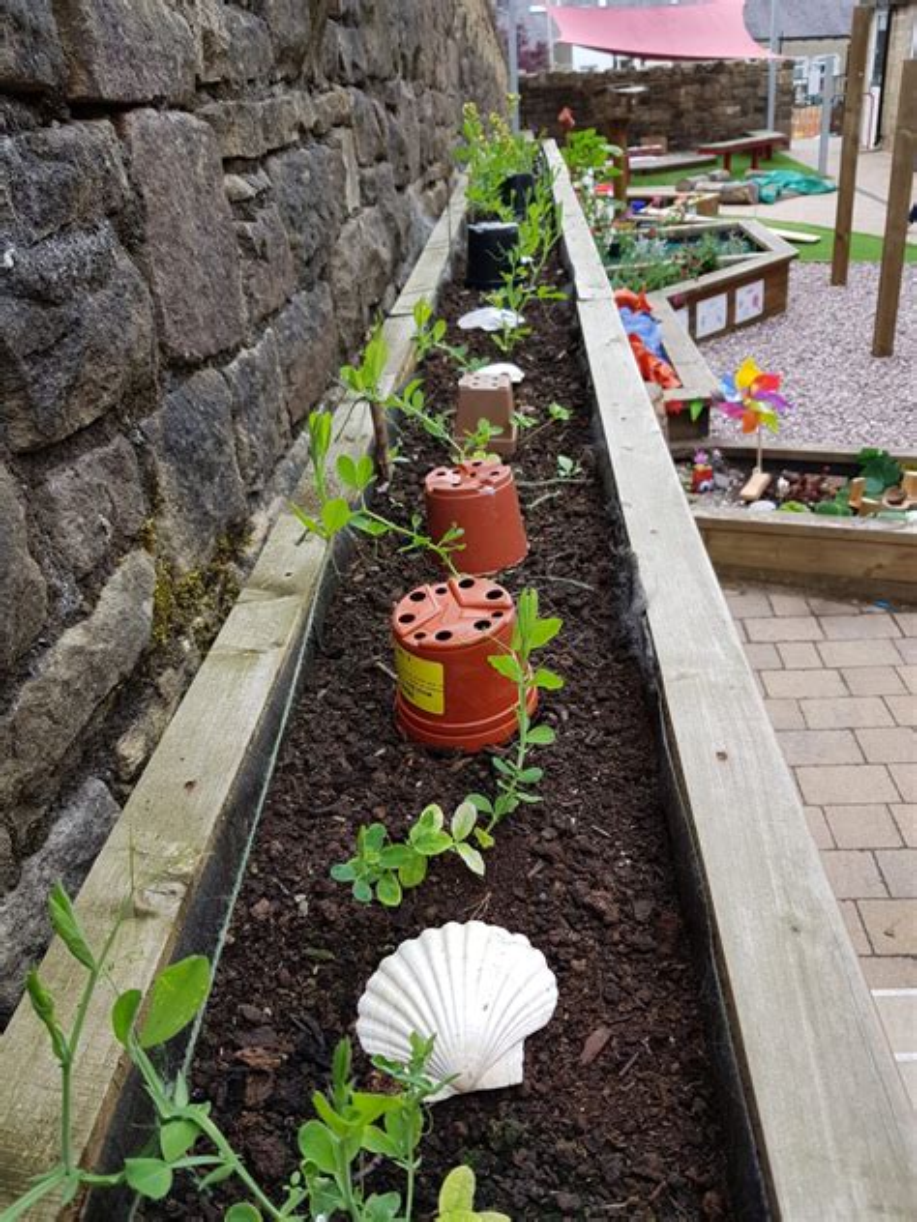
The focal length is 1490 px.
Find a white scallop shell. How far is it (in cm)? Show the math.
Position in the image: (459, 1004)
Edge pixels: (358, 1018), (556, 992)
Size in the image = √((556 − 358)² + (1018 − 992)²) = 200 px
Physical size ≈ 13.2 cm
Distance from the camera = focal length × physical size / size in the image = 1490 × 13.2 / 200 = 98.3 cm
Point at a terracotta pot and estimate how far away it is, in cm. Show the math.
Position in the image: (455, 664)
Edge pixels: (451, 579), (459, 749)
Size in the image = √((459 − 451)² + (749 − 579)²) = 170 px
Physical size ≈ 13.7 cm
Distance from the camera = focal length × physical size / size in the image = 1490 × 13.7 / 170 = 120.1 cm
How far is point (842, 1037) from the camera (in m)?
0.907
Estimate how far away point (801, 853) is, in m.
1.015
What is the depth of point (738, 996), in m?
0.933
